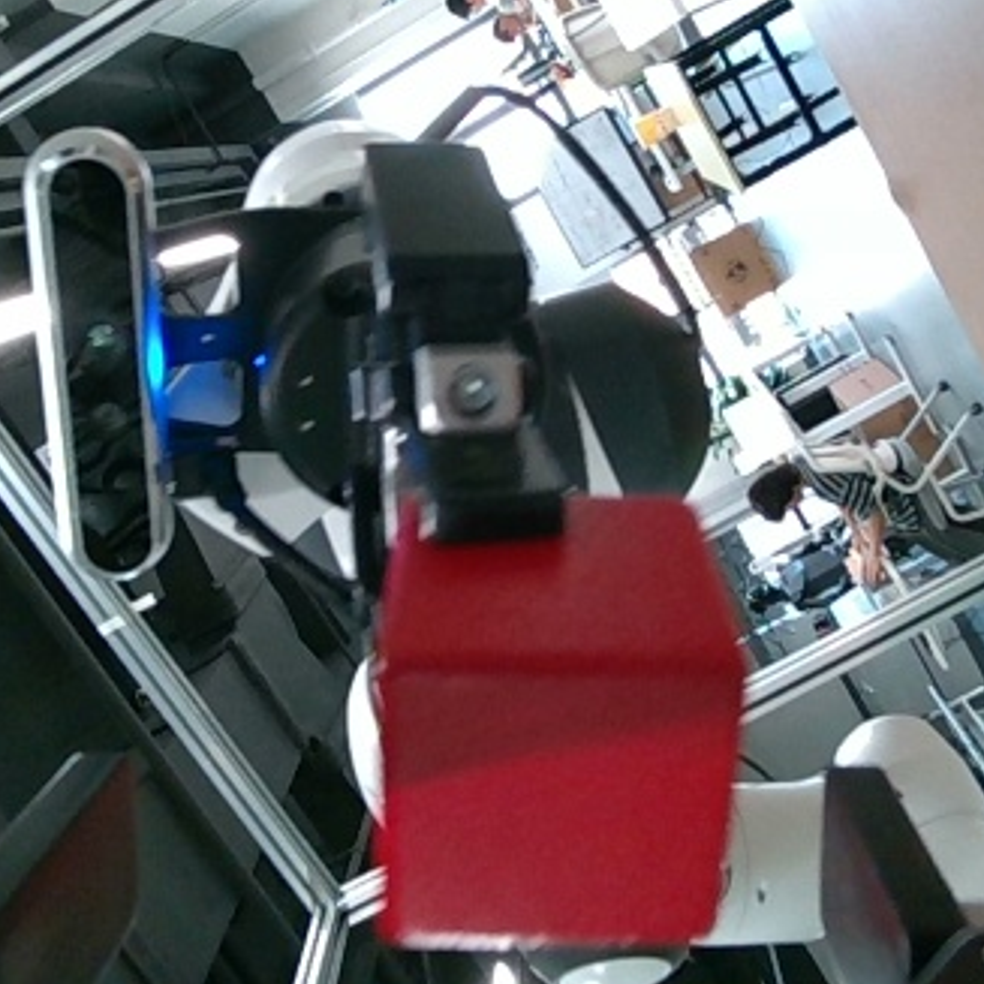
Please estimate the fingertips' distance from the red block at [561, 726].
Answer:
2.8 centimetres
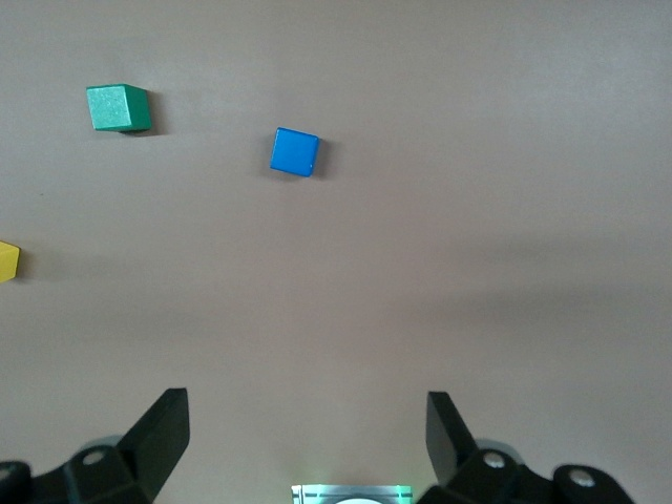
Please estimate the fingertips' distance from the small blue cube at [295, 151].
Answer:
37.3 centimetres
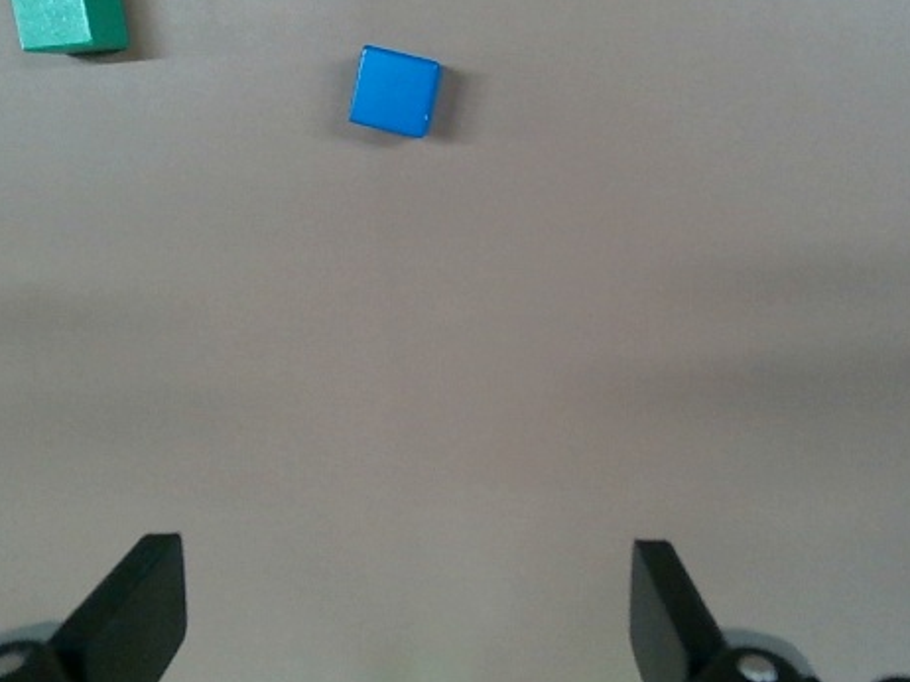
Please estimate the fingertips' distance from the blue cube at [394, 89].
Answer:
37.2 centimetres
